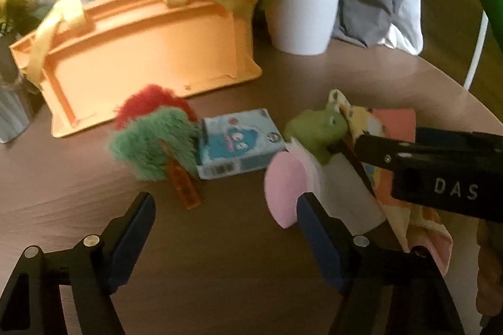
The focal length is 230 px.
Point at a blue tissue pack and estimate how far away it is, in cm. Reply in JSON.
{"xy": [239, 144], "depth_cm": 18.1}
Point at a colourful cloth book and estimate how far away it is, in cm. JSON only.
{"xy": [397, 124], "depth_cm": 14.5}
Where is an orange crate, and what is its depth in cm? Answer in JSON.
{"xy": [149, 56], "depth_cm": 23.7}
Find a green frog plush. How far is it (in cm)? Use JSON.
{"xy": [318, 129], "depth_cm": 17.2}
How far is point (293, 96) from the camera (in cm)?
27.3
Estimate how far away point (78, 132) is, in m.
0.258
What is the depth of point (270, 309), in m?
0.110
